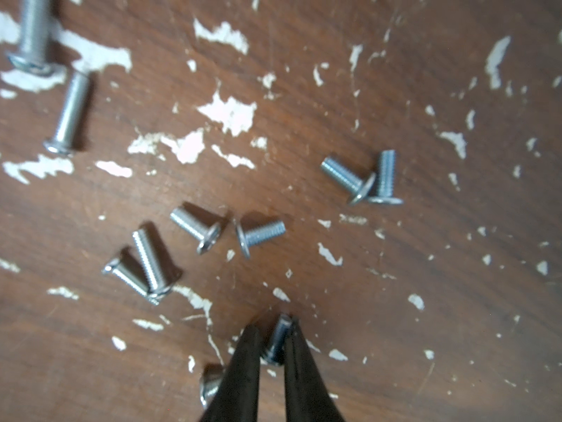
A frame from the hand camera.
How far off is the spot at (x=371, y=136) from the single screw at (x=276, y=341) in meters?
0.078 m
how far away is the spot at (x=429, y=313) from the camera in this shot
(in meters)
0.098 m
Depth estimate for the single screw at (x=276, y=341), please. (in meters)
0.094 m
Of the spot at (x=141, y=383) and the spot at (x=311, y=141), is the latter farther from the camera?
no
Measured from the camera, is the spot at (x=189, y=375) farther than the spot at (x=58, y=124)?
yes
